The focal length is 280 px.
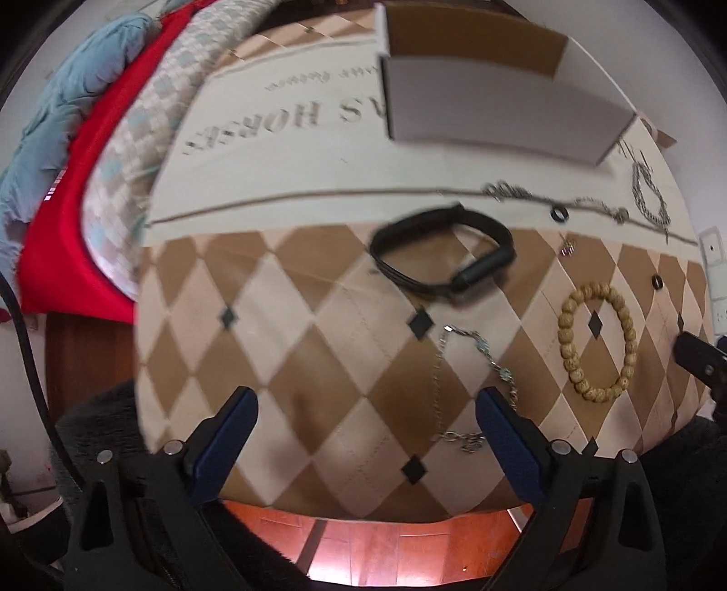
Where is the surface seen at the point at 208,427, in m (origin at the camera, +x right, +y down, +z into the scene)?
(-0.053, 0.040, 0.077)

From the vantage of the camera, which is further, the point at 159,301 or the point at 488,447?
the point at 159,301

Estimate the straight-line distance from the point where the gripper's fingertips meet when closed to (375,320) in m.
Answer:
0.04

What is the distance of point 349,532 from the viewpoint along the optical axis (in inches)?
20.91

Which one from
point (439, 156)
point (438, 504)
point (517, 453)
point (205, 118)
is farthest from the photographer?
point (205, 118)

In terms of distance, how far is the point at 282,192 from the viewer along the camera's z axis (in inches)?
6.82

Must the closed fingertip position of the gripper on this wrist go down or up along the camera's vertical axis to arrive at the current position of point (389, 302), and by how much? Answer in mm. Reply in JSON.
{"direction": "up", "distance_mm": 38}

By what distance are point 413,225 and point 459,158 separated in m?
0.07

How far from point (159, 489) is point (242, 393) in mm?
57

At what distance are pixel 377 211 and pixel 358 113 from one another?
0.314 feet

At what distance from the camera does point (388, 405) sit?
144 millimetres

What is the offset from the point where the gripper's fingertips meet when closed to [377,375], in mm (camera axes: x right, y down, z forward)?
(7, 1, 17)

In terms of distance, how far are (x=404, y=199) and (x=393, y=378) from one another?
4.16 inches

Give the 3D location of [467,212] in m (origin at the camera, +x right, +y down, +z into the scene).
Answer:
(0.054, -0.051, 0.135)

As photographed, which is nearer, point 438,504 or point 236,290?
point 438,504

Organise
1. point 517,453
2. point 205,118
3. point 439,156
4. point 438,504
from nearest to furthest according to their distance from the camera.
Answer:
point 517,453
point 438,504
point 439,156
point 205,118

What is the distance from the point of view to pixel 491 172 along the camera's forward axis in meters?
0.16

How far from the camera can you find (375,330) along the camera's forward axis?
0.15m

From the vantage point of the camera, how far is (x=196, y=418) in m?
0.16

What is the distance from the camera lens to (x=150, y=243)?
0.611 ft

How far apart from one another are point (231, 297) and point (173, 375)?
7.7 cm

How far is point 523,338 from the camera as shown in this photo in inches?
5.52

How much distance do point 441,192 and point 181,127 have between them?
0.29 m

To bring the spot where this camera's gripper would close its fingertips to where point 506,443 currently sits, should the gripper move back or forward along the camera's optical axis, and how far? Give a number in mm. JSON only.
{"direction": "back", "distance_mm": 50}

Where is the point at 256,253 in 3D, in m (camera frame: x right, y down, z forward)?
(-0.070, -0.035, 0.168)

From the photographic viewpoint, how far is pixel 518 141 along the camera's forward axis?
148 millimetres
